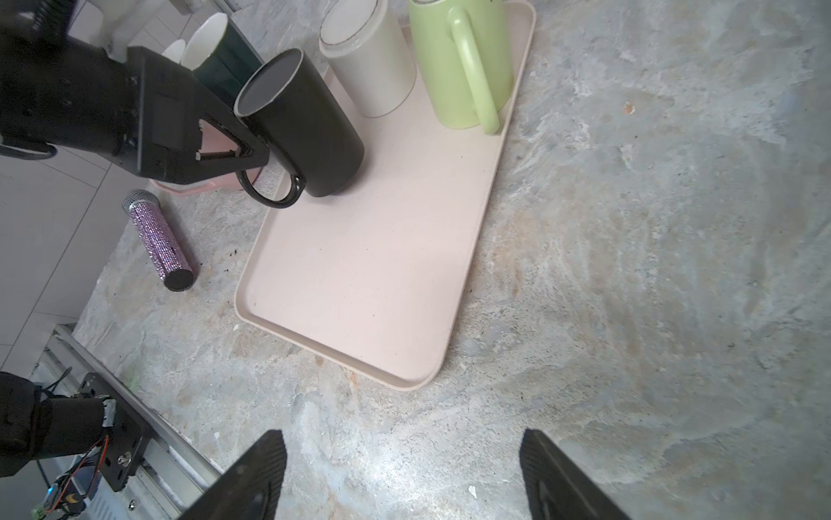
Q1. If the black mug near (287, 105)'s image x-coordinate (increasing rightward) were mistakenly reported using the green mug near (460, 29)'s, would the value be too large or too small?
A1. too large

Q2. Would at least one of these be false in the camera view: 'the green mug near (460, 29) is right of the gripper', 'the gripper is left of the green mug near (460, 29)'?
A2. no

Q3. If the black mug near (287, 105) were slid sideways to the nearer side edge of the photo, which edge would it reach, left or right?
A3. left

